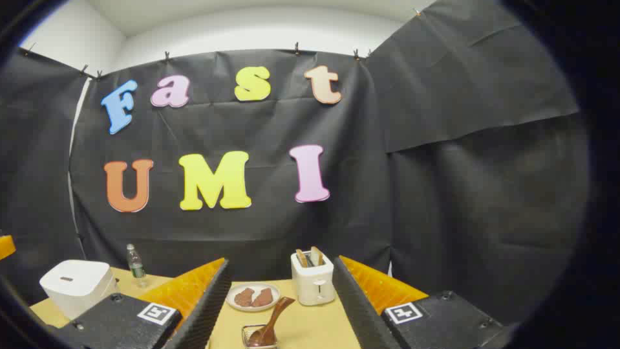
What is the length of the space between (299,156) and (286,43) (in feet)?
3.156

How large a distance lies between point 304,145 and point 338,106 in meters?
0.329

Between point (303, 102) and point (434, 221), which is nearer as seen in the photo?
point (434, 221)

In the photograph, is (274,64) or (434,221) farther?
(274,64)

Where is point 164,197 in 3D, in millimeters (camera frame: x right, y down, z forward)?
(-728, 132, 856)

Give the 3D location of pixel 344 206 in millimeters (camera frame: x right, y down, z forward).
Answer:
(177, 180, 1038)

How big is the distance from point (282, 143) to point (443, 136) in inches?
30.67

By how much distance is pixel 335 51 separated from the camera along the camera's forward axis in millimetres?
1284

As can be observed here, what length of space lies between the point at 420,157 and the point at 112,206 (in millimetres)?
1604

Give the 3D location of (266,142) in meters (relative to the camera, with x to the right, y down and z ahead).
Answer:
(-0.216, -0.183, 1.027)

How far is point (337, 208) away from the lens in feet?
3.384

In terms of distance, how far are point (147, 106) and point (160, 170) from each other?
0.434 metres

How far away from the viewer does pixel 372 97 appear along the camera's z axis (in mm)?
1153

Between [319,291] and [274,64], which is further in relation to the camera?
[274,64]

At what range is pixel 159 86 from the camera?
33.25 inches

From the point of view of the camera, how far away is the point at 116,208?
0.724 metres

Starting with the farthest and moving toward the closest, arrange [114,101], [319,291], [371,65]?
[371,65] → [114,101] → [319,291]

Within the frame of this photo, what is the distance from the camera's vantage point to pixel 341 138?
3.497 feet

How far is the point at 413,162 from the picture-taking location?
930 mm

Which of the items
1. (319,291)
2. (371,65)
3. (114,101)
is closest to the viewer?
(319,291)

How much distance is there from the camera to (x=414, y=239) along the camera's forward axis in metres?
0.895

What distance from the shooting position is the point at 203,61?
950 mm

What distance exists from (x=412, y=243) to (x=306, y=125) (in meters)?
0.883
